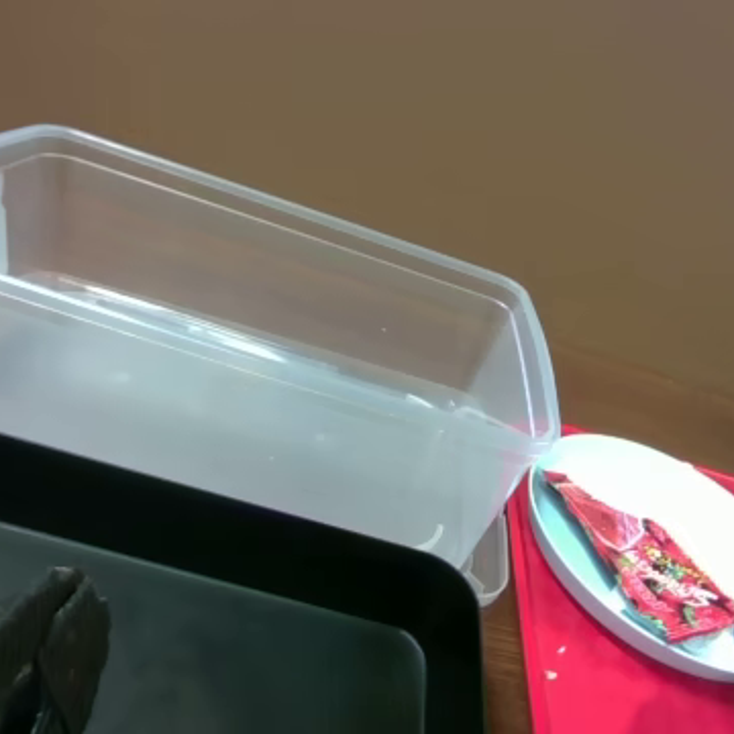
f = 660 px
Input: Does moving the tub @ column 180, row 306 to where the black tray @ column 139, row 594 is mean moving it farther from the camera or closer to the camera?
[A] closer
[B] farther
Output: A
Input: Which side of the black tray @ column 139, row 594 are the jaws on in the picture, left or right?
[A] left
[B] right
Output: B
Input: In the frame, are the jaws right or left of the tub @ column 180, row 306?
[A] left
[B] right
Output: B
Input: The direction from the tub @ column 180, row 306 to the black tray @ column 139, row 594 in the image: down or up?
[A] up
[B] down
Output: B
